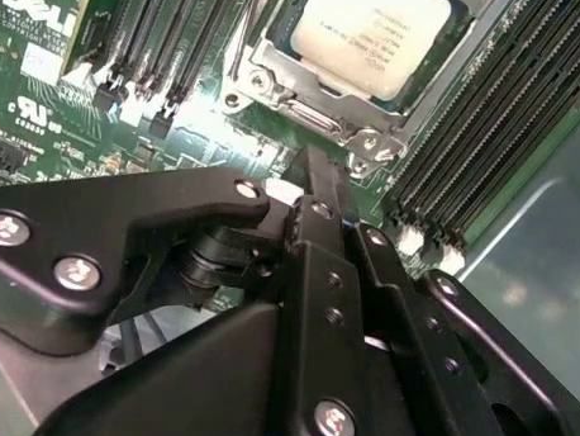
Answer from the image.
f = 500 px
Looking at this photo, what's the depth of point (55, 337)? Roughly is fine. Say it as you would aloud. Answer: sixty-six millimetres
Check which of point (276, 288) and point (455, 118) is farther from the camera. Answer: point (455, 118)
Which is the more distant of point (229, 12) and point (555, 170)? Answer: point (555, 170)
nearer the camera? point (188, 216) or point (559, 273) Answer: point (188, 216)
